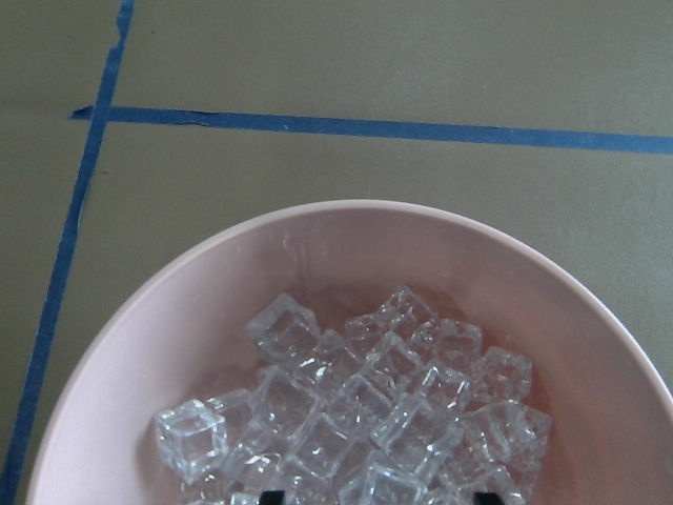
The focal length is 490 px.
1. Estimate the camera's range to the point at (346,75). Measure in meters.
Approximately 0.288 meters.
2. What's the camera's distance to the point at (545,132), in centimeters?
Close to 27.1 centimeters.
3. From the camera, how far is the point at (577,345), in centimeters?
Depth: 16.7 centimeters.
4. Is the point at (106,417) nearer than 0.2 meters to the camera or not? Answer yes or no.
yes
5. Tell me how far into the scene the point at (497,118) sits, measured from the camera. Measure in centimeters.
Looks like 27.5 centimeters.
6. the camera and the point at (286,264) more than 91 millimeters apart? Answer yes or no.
yes
